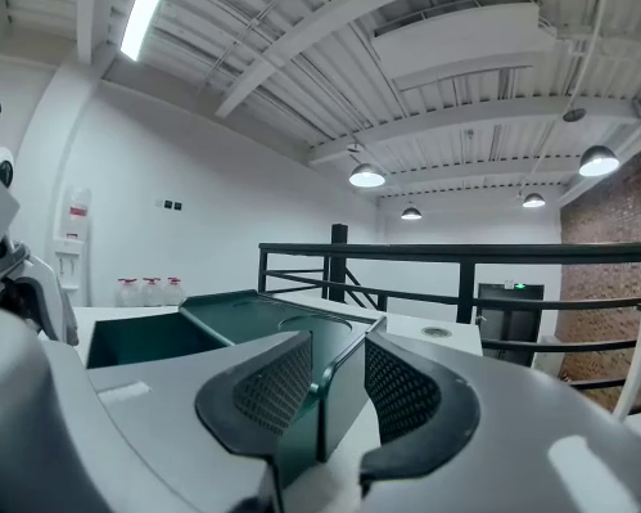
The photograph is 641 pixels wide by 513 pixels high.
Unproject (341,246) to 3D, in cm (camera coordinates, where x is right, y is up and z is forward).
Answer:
(11.2, 5.5, 105.2)

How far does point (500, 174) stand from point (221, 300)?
4933mm

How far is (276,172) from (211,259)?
69.84 inches

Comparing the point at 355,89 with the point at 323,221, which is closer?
the point at 355,89

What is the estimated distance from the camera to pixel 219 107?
2076 millimetres

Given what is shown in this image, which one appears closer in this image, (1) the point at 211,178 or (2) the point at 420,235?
(1) the point at 211,178

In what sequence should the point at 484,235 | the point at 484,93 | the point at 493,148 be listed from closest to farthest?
the point at 484,93, the point at 493,148, the point at 484,235

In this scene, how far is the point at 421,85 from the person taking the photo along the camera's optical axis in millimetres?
1522

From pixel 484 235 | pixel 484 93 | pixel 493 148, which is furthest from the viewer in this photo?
pixel 484 235

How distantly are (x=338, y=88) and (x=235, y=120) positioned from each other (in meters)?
1.617

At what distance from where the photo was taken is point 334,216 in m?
4.367

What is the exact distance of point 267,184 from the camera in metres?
3.057

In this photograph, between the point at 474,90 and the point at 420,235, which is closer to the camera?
the point at 474,90

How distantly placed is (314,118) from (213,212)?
2.144 metres

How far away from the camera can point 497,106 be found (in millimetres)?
1480

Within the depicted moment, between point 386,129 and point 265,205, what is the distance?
2311 millimetres

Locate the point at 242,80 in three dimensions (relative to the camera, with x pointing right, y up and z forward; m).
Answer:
(-0.948, 1.988, 1.657)

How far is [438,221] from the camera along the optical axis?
4757mm

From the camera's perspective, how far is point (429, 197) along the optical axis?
487.3 cm

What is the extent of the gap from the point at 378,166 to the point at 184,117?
3.868 metres

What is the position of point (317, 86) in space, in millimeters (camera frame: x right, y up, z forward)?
(-73, 2217, 2018)

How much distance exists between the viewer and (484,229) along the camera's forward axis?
406.2cm

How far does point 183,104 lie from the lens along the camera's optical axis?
184.7 centimetres
